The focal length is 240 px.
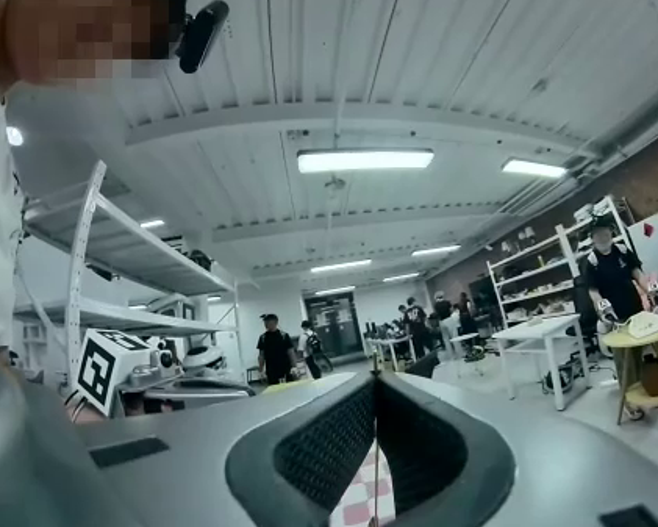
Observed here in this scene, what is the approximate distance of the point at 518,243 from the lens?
377.1cm

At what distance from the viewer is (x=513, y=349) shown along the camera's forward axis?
2.02 metres

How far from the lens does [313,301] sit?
5.13 metres

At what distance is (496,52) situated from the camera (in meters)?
1.11

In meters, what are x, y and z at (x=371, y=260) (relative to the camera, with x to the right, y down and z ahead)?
(0.849, -0.062, 4.715)

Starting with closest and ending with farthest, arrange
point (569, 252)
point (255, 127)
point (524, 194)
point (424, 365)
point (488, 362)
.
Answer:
1. point (424, 365)
2. point (255, 127)
3. point (569, 252)
4. point (524, 194)
5. point (488, 362)

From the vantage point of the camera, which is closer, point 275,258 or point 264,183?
point 264,183

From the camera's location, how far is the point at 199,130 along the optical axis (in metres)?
1.54

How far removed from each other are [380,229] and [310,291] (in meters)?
2.03

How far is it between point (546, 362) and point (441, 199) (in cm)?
310.3

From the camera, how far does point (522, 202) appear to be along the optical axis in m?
3.33

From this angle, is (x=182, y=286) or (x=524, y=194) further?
(x=524, y=194)

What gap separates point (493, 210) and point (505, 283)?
1.86 meters

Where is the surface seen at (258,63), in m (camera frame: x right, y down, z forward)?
(-0.533, -1.321, 1.300)

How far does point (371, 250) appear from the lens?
485.2cm

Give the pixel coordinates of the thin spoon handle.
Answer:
(375, 494)

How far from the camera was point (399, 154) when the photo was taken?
5.924ft

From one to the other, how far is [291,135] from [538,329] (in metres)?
3.00
